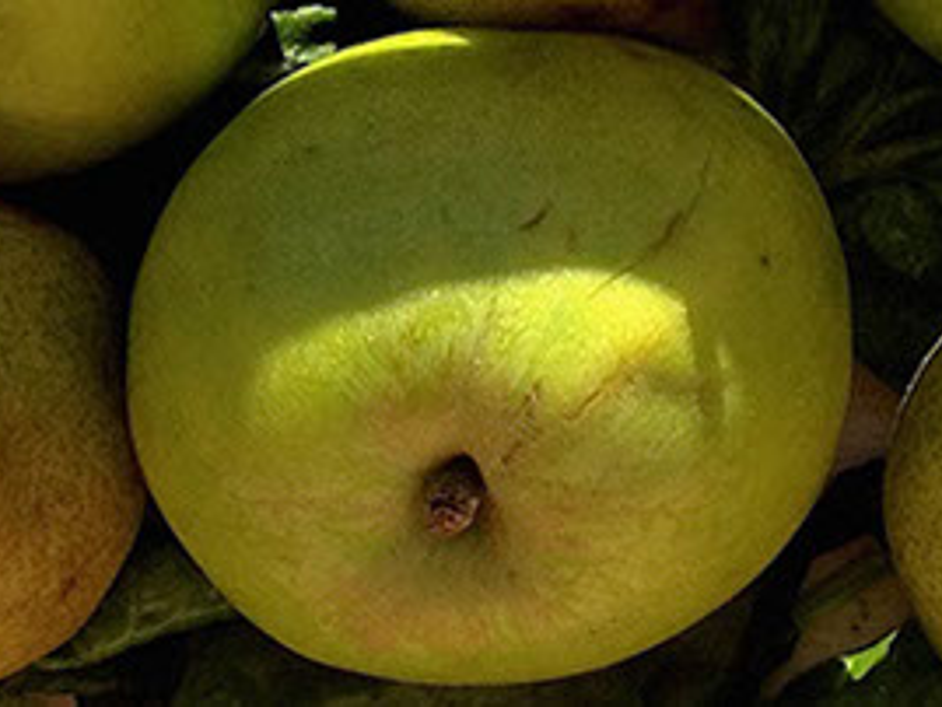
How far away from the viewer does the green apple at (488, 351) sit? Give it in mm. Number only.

520

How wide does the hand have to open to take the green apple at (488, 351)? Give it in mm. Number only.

80

